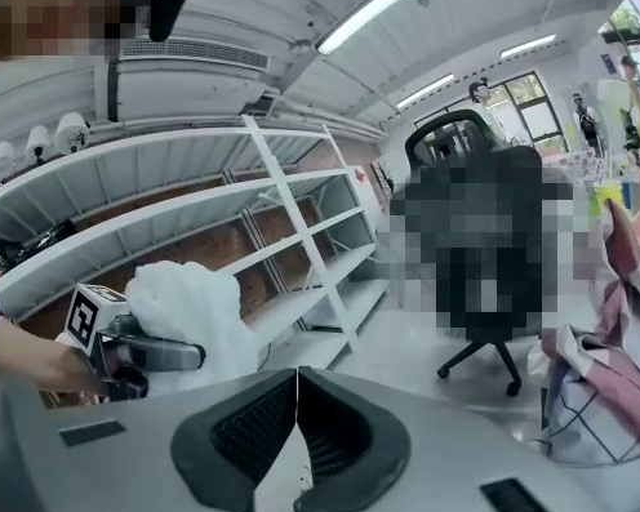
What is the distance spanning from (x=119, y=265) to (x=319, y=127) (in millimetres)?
2954

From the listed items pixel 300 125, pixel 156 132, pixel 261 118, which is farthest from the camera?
pixel 300 125

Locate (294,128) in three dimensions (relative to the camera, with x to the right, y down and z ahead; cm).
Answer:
(-32.0, -180.9, 249.9)

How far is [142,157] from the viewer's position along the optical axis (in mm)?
801

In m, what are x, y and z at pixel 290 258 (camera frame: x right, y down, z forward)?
(-0.297, 0.026, 1.985)

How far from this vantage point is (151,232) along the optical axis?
0.922 m

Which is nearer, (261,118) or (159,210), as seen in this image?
(159,210)

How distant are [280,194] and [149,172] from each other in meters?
0.898

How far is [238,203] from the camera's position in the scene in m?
1.338

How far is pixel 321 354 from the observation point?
4.253 feet

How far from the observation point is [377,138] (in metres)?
4.540

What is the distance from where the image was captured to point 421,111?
4148 mm

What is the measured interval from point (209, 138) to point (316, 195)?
144.7 cm

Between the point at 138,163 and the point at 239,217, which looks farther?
the point at 239,217

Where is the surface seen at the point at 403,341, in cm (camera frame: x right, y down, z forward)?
(62.0, 61.2, 131.2)

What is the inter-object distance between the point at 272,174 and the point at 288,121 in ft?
5.068

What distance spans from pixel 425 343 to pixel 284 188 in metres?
1.424

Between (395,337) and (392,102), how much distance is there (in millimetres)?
4525

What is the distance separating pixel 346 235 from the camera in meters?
2.324

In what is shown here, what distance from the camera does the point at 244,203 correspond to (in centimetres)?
141.2

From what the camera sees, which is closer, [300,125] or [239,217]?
[239,217]

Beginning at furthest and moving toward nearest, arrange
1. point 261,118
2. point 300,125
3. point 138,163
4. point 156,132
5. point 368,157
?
point 368,157, point 300,125, point 261,118, point 156,132, point 138,163

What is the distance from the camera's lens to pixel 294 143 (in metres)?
1.742
